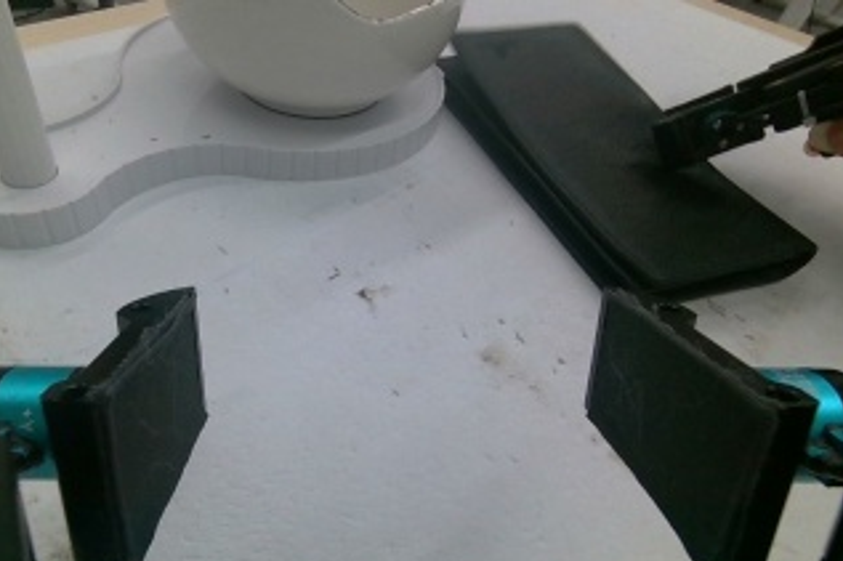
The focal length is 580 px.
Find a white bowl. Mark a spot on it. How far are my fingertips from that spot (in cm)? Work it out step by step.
Where the fingertips would meet: pixel (395, 357), depth ≈ 11.4 cm
White bowl: pixel (315, 57), depth ≈ 22.7 cm
Ahead = object depth - fingertip depth = 22.7 - 11.4 = 11.3 cm
Right of the fingertips ≈ -2.2 cm
Down from the fingertips ≈ -11.1 cm
Straight-line distance = √(ahead² + right² + down²) = √(11.3² + (-2.2)² + (-11.1)²) = 16.0 cm
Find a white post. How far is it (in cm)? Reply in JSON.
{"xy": [11, 112], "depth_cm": 19.7}
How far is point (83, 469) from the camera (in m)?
0.070
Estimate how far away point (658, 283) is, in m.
0.219
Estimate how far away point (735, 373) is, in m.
0.075
